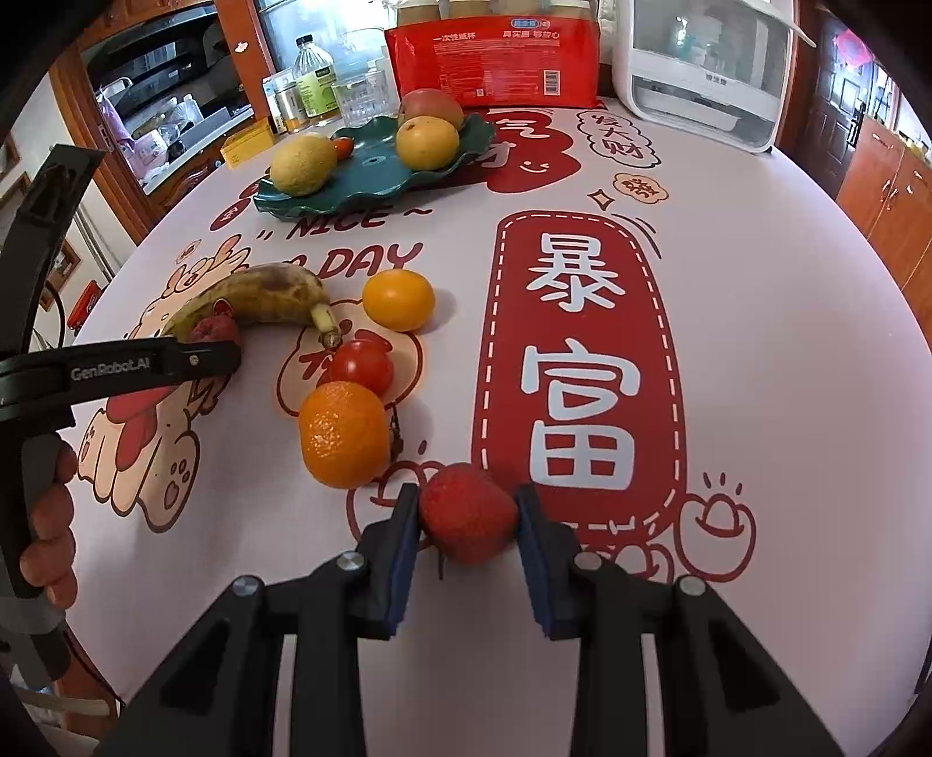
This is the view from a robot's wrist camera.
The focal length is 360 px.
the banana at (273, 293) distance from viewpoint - 17 cm
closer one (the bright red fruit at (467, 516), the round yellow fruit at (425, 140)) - the bright red fruit
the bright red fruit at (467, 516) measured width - 3 cm
